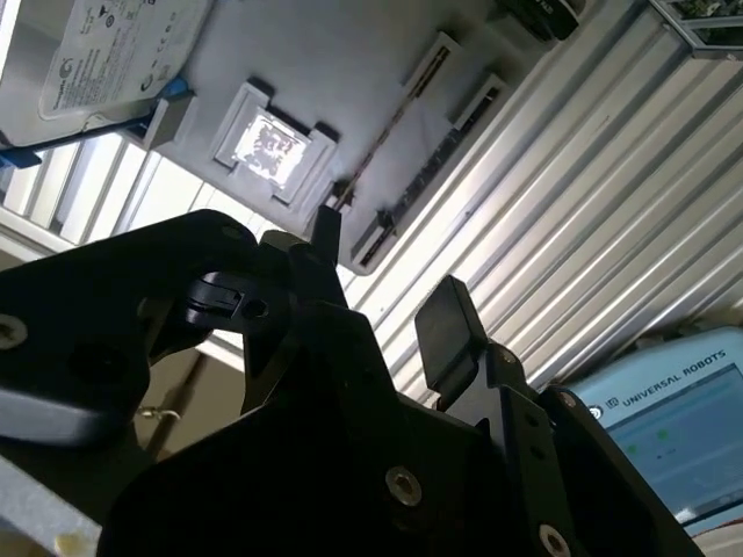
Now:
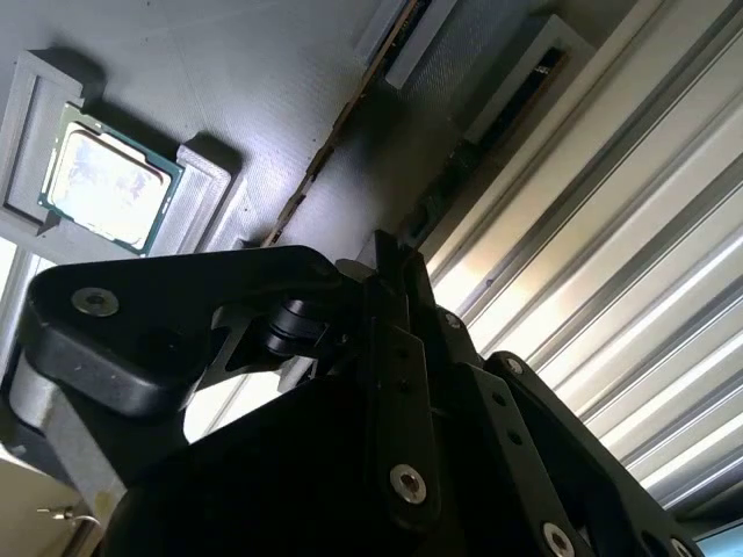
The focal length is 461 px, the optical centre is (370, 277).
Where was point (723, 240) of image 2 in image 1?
[591, 189]
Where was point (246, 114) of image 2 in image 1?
[344, 114]
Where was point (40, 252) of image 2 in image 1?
[219, 186]
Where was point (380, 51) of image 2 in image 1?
[413, 86]
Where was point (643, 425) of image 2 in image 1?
[557, 306]
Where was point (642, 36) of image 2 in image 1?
[540, 81]
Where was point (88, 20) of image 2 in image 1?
[272, 66]
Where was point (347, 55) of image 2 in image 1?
[397, 87]
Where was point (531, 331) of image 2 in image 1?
[489, 242]
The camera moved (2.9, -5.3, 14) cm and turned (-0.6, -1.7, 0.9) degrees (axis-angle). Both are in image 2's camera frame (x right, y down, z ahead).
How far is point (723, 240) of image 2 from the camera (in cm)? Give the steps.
Match in image 1: (591, 189)
Lens distortion: small
With the camera's turn undone = (591, 189) rotated by (0.6, 1.7, -0.9) degrees = (607, 179)
Parallax in x = 607 - 723 = -116 px
Pixels from centre = 607 - 370 = 237 px
Depth = (focal length * move right - pixels from centre * move ahead) / parallax = (461 * 2.9 - 237 * 14) / (-116) = (1336.9 - 3318) / (-116) = -1981.1 / (-116) = 17.1 cm
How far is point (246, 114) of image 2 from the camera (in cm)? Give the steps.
Match in image 1: (344, 114)
Lens distortion: small
With the camera's turn undone = (344, 114) rotated by (0.6, 1.7, -0.9) degrees = (355, 109)
Parallax in x = 355 - 246 = 109 px
Pixels from centre = 355 - 370 = -15 px
Depth = (focal length * move right - pixels from centre * move ahead) / parallax = (461 * 2.9 - (-15) * 14) / 109 = (1336.9 - (-210)) / 109 = 1546.9 / 109 = 14.2 cm
